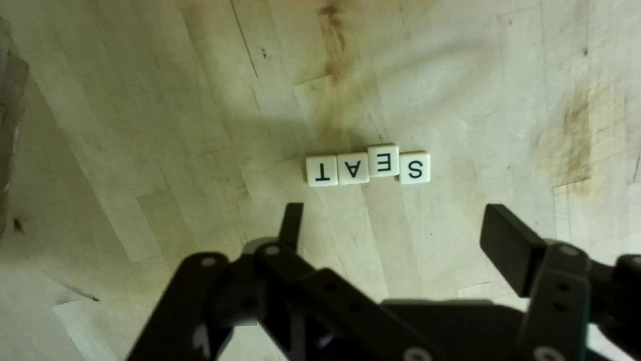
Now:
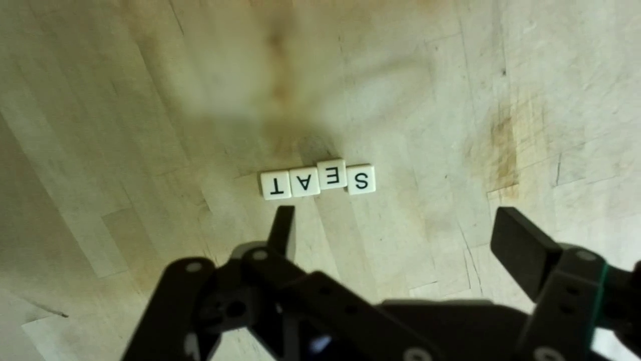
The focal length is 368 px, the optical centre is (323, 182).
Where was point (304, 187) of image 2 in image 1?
[352, 174]
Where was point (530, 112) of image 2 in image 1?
[611, 98]
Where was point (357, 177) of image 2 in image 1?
[411, 165]
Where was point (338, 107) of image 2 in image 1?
[394, 87]
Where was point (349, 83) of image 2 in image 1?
[409, 60]
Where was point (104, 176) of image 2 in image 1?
[141, 155]
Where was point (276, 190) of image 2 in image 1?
[322, 177]
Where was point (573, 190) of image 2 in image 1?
out of view
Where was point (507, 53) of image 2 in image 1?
[591, 30]
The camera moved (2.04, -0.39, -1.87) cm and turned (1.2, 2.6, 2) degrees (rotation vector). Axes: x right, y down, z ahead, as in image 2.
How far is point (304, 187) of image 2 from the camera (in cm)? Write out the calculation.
Match in image 1: (352, 174)
Lens distortion: small
Without the rotation = (352, 174) rotated by (-1.2, -2.6, -2) degrees = (335, 181)
Disparity in x = 335 − 304 = 31 px
Pixels from centre = 335 − 323 = 12 px
Depth = (focal length × move right − pixels from centre × move ahead) / disparity = (368 × 2.04 − 12 × (-1.87)) / 31 = (750.72 − (-22.44)) / 31 = 773.16 / 31 = 24.9 cm
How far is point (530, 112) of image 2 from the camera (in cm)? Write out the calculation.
Match in image 1: (611, 98)
Lens distortion: small
Without the rotation = (611, 98) rotated by (-1.2, -2.6, -2) degrees = (581, 99)
Disparity in x = 581 − 530 = 51 px
Pixels from centre = 581 − 323 = 258 px
Depth = (focal length × move right − pixels from centre × move ahead) / disparity = (368 × 2.04 − 258 × (-1.87)) / 51 = (750.72 − (-482.46)) / 51 = 1233.18 / 51 = 24.2 cm
